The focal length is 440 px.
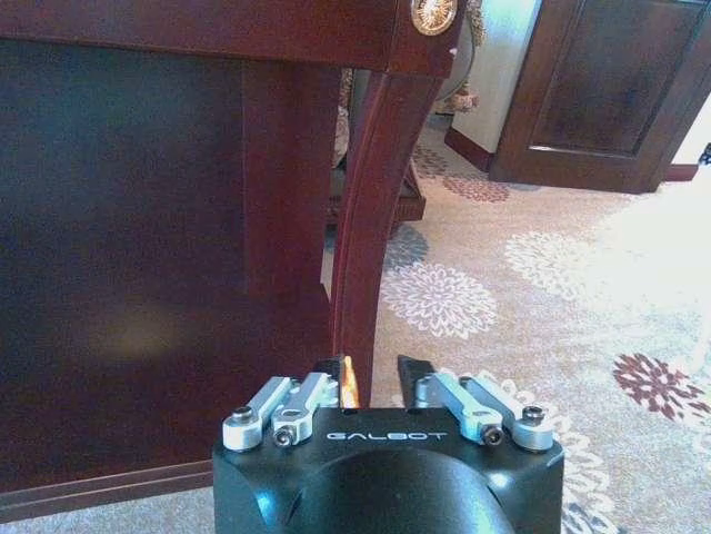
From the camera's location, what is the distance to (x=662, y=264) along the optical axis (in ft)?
5.064

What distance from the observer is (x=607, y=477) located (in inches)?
32.25

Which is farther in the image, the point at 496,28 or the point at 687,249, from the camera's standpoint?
the point at 496,28

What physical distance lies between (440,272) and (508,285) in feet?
0.680

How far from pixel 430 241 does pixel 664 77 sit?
131.8cm

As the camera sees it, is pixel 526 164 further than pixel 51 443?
Yes

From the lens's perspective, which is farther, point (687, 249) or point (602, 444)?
point (687, 249)

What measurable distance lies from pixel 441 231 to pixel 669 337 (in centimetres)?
72.7

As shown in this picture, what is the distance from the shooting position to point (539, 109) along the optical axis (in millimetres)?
1845

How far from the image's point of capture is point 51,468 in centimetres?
66.1

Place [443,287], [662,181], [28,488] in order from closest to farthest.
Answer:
[28,488] < [443,287] < [662,181]

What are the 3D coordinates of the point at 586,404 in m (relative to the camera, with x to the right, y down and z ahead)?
(0.523, 0.299, 0.960)

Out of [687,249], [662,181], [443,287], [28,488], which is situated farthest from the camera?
[662,181]

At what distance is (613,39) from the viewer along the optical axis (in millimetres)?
1705

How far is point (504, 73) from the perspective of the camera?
1.886 metres

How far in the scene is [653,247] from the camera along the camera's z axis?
164.3cm

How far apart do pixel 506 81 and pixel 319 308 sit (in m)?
1.472

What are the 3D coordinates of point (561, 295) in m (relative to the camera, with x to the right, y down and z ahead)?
(0.632, 0.076, 1.298)

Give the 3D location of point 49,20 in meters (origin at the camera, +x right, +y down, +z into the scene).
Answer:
(-0.223, -0.185, 0.319)

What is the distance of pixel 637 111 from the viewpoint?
6.189 ft

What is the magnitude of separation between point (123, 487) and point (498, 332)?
883 millimetres

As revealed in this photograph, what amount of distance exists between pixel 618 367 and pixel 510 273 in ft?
1.329

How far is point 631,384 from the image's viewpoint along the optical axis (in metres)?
1.031
